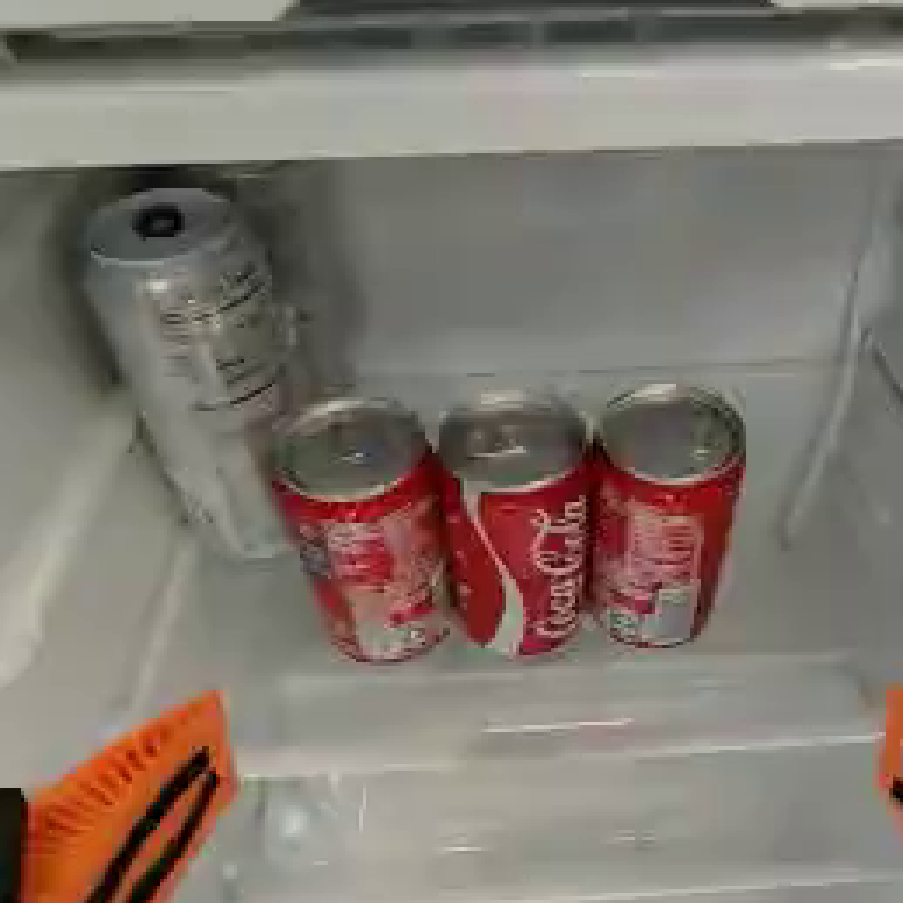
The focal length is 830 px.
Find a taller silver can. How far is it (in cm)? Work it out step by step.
Pixel: (193, 364)
Edge pixels: (137, 403), (294, 335)
Apparent size = √((294 − 137)² + (403 − 335)²) = 171 px
Real size ≈ 6.5 cm
Depth = focal length × real size ÷ apparent size = 830 × 6.5 ÷ 171 = 31.5 cm
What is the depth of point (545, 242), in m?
0.477
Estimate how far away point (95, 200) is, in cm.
33.0
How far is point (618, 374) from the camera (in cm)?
53.4
